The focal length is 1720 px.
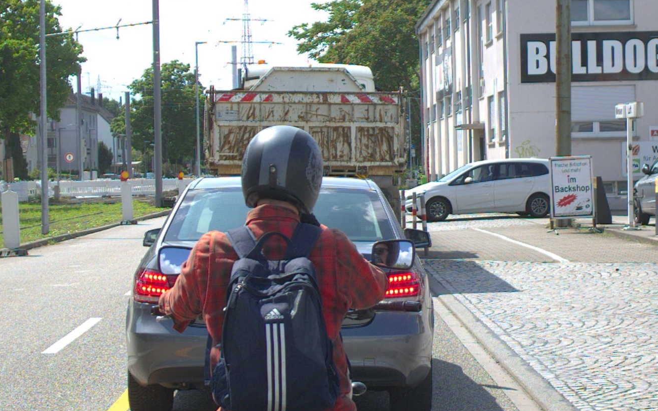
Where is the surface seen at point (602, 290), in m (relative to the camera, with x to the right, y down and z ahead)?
(3.17, 0.98, 19.96)

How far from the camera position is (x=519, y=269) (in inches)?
946

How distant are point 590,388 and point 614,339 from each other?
10.1 feet

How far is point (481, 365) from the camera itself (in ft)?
43.9

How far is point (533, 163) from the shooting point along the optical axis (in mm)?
47637

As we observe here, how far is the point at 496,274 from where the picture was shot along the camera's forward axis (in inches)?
915

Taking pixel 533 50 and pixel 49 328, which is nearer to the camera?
pixel 49 328

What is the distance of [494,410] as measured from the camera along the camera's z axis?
36.3ft

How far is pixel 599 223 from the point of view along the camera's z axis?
36.0m

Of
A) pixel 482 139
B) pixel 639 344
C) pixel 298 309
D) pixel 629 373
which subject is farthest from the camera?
pixel 482 139

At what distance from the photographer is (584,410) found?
1062cm

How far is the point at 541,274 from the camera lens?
74.9 ft

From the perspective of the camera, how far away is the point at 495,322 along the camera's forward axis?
16.6 meters

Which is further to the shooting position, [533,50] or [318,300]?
[533,50]

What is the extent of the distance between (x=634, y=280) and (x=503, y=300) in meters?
2.86

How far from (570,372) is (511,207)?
33.9m

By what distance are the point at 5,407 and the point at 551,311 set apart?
762 cm

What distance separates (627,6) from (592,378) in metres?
38.7

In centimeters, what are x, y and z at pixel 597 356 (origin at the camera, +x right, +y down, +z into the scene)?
(211, 118, 1352)

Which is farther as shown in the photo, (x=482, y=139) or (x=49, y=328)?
(x=482, y=139)

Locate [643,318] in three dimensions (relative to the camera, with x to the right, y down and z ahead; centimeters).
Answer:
(299, 106, 1639)

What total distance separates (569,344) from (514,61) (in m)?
38.2

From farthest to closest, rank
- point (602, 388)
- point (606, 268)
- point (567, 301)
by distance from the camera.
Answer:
1. point (606, 268)
2. point (567, 301)
3. point (602, 388)
